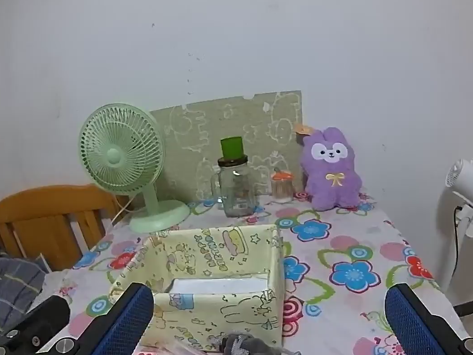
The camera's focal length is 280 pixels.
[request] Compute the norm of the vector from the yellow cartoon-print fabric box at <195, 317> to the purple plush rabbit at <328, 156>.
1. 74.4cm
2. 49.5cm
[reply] 2.
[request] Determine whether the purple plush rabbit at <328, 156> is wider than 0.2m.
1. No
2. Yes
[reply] 1.
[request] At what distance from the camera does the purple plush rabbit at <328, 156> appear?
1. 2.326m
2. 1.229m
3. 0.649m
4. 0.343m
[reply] 3.
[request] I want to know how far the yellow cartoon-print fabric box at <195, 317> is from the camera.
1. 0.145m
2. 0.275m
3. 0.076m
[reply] 2.
